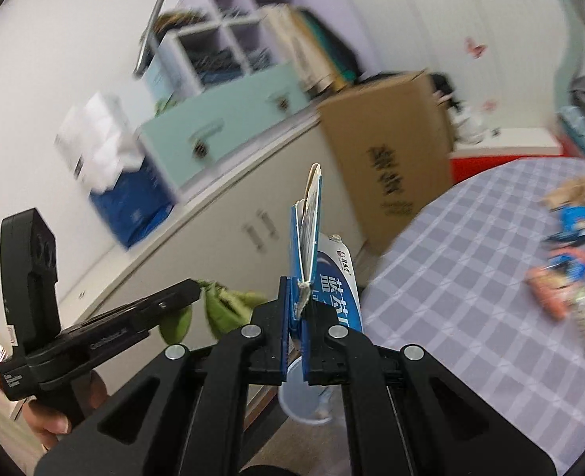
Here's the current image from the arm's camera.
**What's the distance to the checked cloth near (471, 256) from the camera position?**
21 cm, roughly.

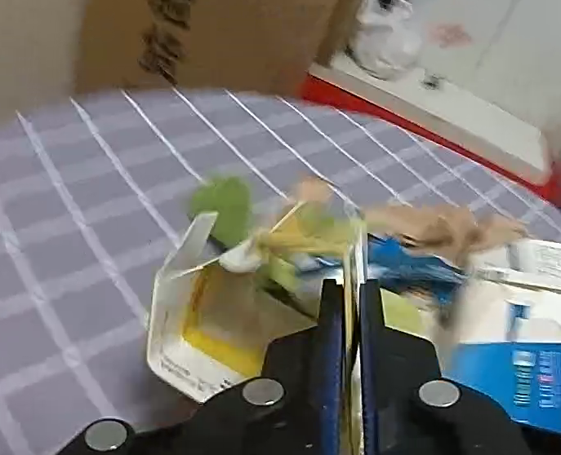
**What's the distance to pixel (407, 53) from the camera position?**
125 cm, roughly.

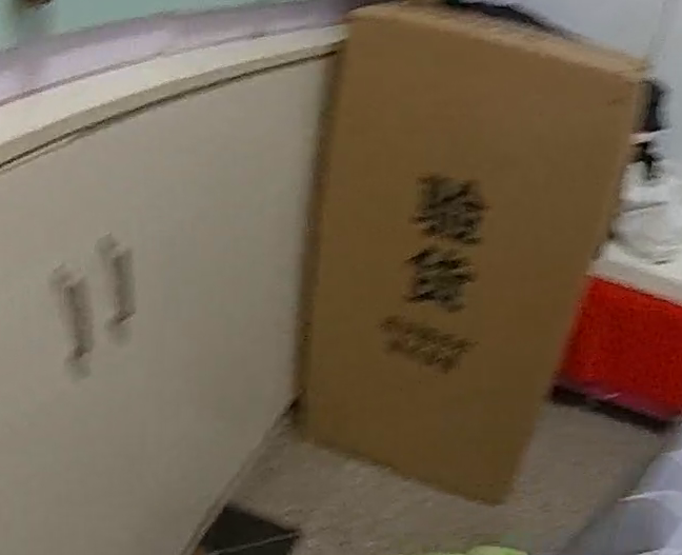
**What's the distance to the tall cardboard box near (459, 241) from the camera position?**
98 cm, roughly.

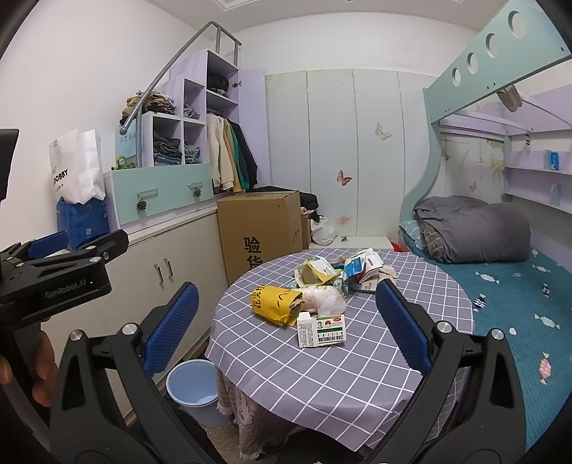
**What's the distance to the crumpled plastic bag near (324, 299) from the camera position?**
38 cm, roughly.

